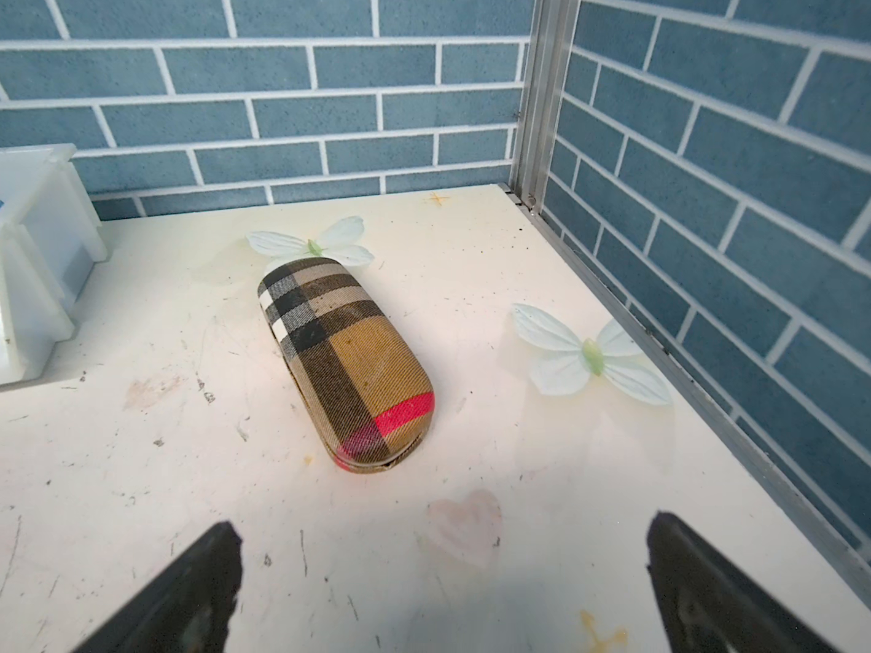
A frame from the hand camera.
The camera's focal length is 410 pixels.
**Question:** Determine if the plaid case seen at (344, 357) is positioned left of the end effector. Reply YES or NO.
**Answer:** YES.

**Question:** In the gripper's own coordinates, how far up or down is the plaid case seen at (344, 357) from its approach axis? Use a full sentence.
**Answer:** The TCP, moving up or down in the gripper frame to center on the plaid case seen at (344, 357), needs to go 42 millimeters down.

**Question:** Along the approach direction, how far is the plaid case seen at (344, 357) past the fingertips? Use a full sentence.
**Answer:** In the pointing direction, the distance still to close between the jaws and the plaid case seen at (344, 357) is 128 millimeters.

